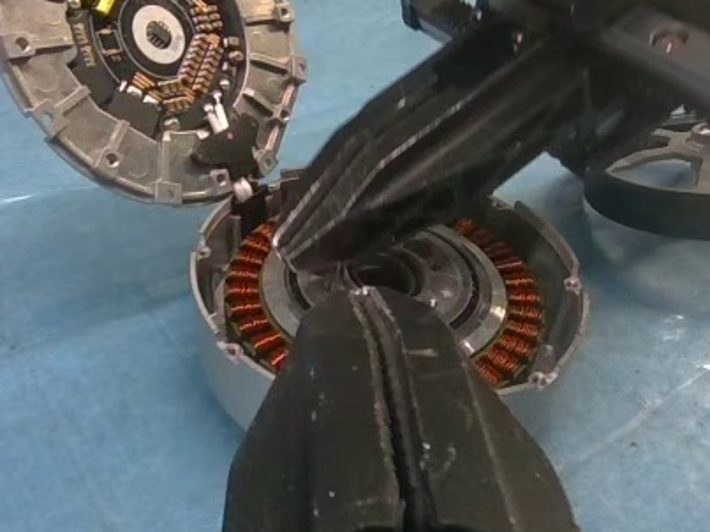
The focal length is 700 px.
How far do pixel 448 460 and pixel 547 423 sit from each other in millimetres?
126

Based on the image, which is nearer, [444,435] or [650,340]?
[444,435]

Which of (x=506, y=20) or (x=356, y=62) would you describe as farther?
(x=356, y=62)

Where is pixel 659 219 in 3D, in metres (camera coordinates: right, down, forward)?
(0.094, -0.015, 0.224)

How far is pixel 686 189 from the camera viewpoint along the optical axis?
0.23 m

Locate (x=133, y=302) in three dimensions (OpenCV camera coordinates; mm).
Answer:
(-65, 11, 197)

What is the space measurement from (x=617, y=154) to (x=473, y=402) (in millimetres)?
120

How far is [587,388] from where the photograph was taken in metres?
0.19

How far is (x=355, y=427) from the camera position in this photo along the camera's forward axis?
2.69 inches

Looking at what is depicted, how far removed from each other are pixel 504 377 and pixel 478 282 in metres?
0.03

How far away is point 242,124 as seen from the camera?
7.28 inches

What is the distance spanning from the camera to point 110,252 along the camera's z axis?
212mm

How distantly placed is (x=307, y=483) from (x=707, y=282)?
0.21 metres

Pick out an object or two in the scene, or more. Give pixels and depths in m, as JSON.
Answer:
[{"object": "housing", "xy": [520, 307], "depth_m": 0.167}, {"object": "lid", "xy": [143, 23], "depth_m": 0.171}]

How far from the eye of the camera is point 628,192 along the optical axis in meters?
0.23

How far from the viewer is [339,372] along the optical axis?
7.6 centimetres

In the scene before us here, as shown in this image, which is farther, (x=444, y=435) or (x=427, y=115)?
(x=427, y=115)

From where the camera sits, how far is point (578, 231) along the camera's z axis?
0.25 meters
